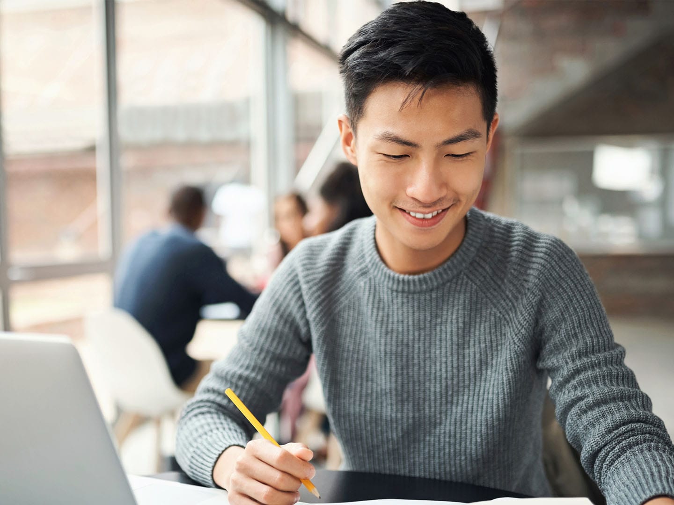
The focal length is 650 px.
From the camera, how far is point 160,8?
3795 mm

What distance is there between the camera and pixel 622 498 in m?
0.78

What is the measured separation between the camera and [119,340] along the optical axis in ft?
7.52

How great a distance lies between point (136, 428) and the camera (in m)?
3.44

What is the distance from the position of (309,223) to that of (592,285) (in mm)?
2103

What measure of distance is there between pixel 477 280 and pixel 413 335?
0.45 ft

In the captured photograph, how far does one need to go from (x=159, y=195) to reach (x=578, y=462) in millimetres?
3384

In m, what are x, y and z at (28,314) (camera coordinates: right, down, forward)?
(-1.27, 0.26, 2.69)

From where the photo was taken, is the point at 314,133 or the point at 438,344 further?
the point at 314,133

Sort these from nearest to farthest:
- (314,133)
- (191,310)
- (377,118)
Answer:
(377,118) < (191,310) < (314,133)

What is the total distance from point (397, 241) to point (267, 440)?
1.37 feet

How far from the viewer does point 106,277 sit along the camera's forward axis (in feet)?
10.4

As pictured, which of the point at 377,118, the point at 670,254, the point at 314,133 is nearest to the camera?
the point at 377,118

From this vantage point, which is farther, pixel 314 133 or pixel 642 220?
pixel 642 220

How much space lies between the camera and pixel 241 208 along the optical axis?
4445 millimetres

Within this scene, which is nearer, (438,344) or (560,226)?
(438,344)

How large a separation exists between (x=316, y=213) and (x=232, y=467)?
6.65ft

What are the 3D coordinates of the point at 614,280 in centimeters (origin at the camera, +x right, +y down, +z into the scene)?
(315, 32, 743)

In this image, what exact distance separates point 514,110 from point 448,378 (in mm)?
6277

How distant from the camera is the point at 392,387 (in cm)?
106

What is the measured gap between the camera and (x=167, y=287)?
2.57 m

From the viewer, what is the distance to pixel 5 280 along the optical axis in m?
2.53

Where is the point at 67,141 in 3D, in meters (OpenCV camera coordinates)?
(-1.26, -0.52, 3.06)
